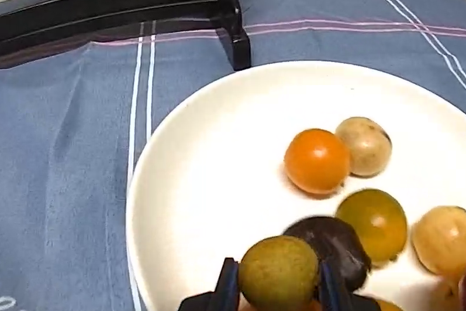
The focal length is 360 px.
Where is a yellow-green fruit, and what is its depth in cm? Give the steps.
Location: (279, 273)
Edges: (238, 276), (318, 276)
Size in pixels = 318 - 238 = 80 px
Actual size: about 2.5 cm
Depth = focal length * actual size / size in pixels = 360 * 2.5 / 80 = 11.2 cm
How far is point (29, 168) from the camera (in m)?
0.21
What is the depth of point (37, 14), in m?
0.27
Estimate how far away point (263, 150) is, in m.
0.24
